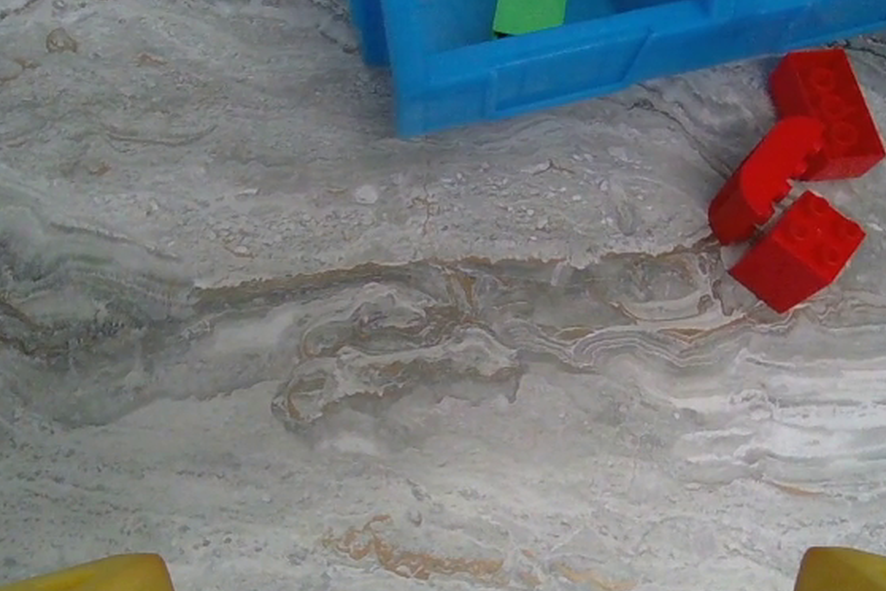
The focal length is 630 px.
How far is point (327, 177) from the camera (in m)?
0.29
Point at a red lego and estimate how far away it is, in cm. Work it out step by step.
Pixel: (815, 81)
Edge pixels: (802, 52), (849, 177)
Apparent size = sqrt((849 - 802)**2 + (177 - 52)**2) = 134 px
Real size ~ 6.7 cm
Distance from the camera = focal length * real size / apparent size = 630 * 6.7 / 134 = 31.5 cm
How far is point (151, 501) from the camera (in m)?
0.24
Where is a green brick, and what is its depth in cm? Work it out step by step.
Pixel: (532, 0)
Edge pixels: (499, 0), (565, 13)
Apparent size = sqrt((565 - 499)**2 + (13 - 0)**2) = 67 px
Real size ~ 3.1 cm
Distance from the camera = focal length * real size / apparent size = 630 * 3.1 / 67 = 29.1 cm
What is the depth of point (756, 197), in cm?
27.2
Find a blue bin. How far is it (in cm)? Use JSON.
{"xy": [639, 24], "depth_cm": 26.2}
